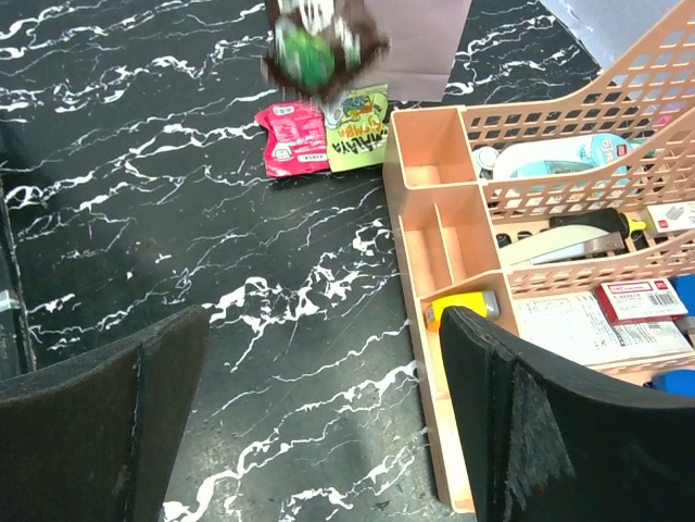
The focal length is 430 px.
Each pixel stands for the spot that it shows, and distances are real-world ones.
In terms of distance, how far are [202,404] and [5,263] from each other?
0.25 meters

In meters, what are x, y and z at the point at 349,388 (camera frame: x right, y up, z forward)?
(0.001, -0.108, 0.374)

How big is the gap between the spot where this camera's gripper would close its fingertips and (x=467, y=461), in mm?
64

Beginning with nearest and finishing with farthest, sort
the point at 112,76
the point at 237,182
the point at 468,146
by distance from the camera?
the point at 468,146
the point at 237,182
the point at 112,76

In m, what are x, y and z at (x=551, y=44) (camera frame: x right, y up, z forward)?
(0.263, 0.286, 0.548)

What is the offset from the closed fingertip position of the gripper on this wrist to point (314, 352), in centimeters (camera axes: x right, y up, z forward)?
(-2.2, -6.2, 23.6)

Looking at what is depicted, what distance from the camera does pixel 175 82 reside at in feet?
1.66

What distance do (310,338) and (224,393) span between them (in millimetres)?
87

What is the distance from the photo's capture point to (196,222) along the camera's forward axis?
434 millimetres

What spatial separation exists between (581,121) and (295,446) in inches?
16.09

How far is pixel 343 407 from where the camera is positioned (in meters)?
0.37

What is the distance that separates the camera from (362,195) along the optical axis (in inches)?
17.76

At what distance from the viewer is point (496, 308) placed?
0.33 m

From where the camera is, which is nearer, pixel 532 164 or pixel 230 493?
pixel 230 493

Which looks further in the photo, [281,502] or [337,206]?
[337,206]

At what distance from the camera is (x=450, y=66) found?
0.46 metres

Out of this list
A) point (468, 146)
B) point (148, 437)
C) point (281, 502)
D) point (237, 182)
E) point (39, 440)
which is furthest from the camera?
point (237, 182)

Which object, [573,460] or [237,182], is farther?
[237,182]

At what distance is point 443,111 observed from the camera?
0.39 meters

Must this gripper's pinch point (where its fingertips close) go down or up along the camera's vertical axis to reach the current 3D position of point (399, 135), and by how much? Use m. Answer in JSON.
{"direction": "up", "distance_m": 0.142}

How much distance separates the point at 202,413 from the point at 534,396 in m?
0.34

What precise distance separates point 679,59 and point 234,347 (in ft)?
1.50

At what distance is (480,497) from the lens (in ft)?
0.36

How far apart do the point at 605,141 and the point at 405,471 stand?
384 mm

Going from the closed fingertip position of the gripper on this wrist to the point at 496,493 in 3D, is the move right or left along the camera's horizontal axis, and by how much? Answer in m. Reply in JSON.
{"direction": "right", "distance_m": 0.043}

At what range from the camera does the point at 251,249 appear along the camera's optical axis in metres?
0.42

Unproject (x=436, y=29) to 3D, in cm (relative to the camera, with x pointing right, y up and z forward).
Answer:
(8.5, 22.7, 40.9)
